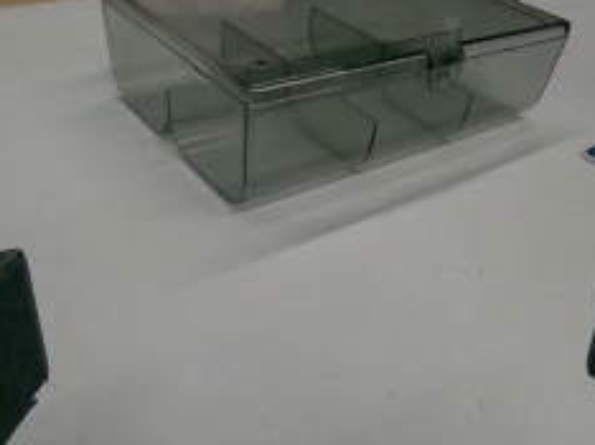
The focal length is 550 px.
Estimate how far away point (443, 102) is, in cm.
24.2
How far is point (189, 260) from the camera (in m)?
0.19
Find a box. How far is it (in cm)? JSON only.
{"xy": [298, 87], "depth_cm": 19.2}
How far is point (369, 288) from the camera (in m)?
0.19
